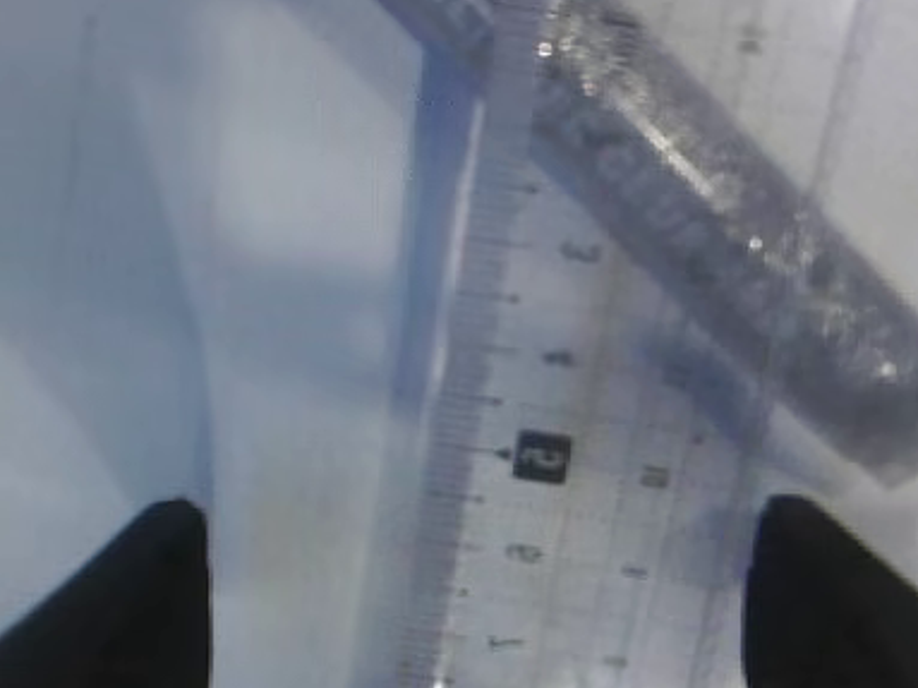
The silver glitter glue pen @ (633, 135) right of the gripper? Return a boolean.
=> true
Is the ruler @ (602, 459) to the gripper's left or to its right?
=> right
